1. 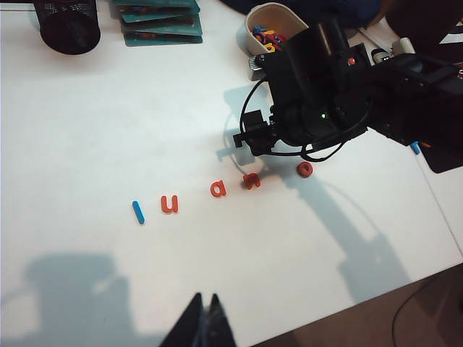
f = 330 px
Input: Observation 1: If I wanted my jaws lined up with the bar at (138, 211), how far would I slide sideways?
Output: 124 mm left
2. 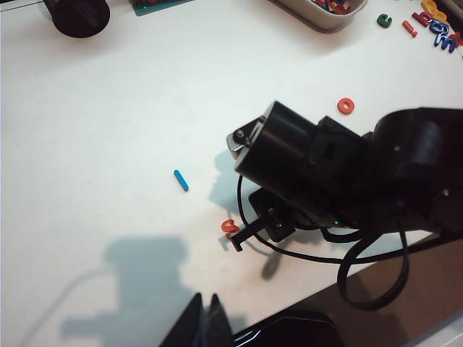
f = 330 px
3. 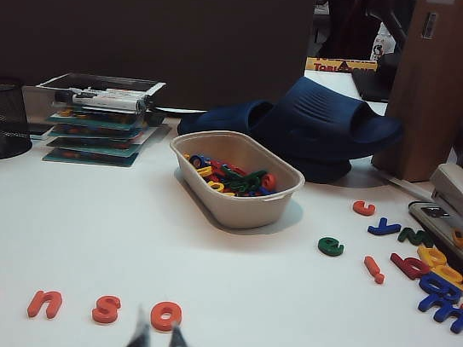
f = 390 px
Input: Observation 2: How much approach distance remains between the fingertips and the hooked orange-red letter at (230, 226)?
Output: About 274 mm
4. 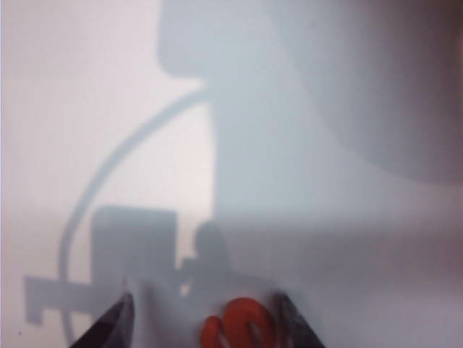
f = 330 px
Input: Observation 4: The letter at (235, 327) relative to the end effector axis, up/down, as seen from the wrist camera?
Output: 12 mm down
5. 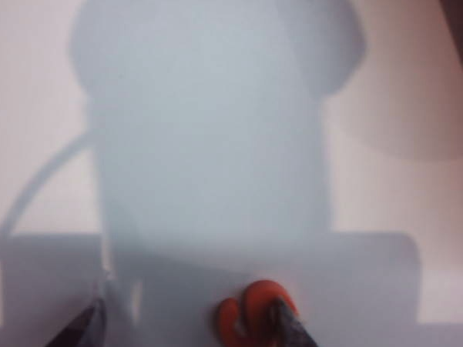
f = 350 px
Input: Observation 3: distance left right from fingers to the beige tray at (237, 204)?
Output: 46 mm right
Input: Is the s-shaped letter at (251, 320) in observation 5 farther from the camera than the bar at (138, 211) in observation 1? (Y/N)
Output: N
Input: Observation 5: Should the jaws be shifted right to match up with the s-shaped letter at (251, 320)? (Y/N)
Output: Y
